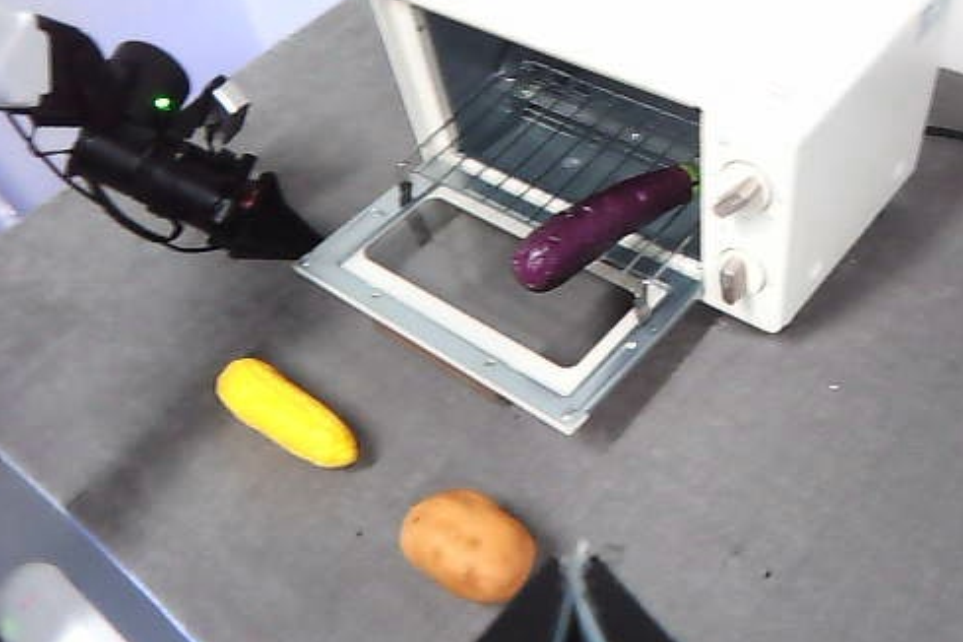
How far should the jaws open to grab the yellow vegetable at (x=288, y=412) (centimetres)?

Around 4.4 cm, I'd say.

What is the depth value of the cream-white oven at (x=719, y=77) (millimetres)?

It's roughly 534 mm from the lens.

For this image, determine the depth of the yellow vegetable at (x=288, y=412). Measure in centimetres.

64.1 cm from the camera.

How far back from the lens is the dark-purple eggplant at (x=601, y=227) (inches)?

Around 23.7 in.

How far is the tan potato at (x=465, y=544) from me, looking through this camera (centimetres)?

54.3 cm.

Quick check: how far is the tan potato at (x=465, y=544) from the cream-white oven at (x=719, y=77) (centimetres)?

It comes to 32.2 cm.

